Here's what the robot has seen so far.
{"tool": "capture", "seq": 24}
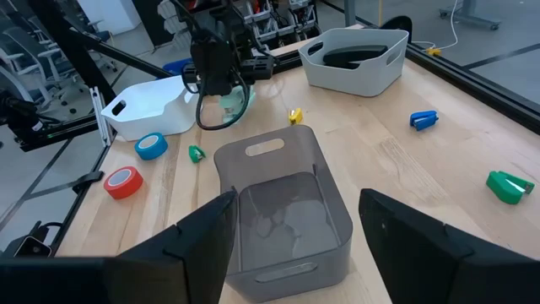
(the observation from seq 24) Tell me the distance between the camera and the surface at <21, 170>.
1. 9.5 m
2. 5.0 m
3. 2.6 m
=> 3.
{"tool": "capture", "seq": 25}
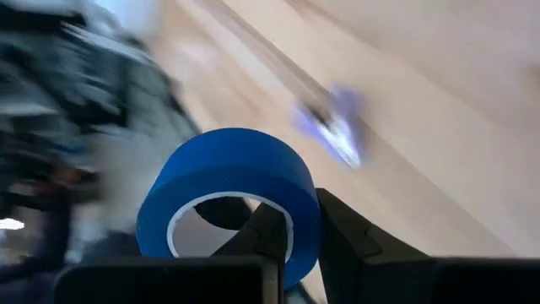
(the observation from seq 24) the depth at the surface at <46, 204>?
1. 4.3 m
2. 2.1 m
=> 2.
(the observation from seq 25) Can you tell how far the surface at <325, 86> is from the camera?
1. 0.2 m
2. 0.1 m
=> 1.
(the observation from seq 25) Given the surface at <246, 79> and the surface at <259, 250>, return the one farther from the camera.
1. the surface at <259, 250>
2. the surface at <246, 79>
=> 2.
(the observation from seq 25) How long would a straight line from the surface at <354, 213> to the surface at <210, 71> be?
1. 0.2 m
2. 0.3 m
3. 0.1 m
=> 2.
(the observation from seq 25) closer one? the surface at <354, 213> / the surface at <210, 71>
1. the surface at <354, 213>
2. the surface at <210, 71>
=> 1.
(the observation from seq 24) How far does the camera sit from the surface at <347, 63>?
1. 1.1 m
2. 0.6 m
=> 2.
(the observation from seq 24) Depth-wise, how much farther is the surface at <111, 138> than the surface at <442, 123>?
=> 0.2 m
